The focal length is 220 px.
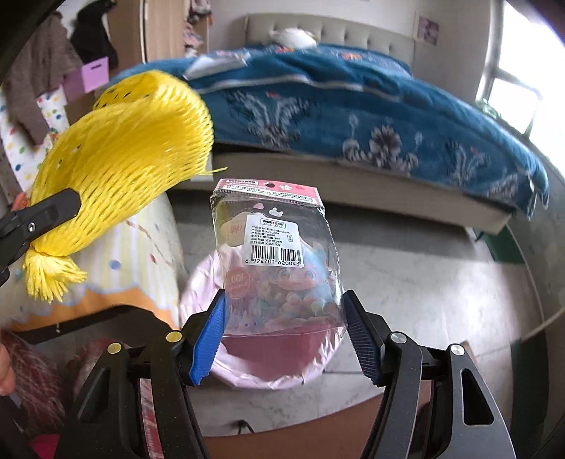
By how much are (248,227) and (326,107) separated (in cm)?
45.2

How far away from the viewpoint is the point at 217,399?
1.383 feet

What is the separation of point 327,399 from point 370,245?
54.9 centimetres

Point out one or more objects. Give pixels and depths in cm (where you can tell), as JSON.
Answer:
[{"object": "pink-lined bin", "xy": [268, 367], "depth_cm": 34.8}, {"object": "clear packet", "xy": [278, 257]}]

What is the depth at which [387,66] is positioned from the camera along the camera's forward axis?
1.261 m

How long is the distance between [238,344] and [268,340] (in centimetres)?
6.4

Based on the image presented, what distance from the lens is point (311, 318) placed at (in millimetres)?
103

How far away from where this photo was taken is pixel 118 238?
221 mm

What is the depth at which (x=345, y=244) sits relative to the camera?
30.09 inches

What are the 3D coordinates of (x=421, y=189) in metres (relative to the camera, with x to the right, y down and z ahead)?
(0.449, -0.166, 0.606)

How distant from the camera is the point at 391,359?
0.205 ft

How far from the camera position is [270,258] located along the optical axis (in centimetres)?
11.4

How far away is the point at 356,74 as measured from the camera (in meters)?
0.365

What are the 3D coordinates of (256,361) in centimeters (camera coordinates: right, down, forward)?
(-5.3, 22.5, 35.9)

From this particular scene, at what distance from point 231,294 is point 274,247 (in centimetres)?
3.4

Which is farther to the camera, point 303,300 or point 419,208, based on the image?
point 419,208

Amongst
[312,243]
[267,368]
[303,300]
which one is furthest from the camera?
[267,368]

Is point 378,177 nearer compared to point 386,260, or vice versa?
point 378,177
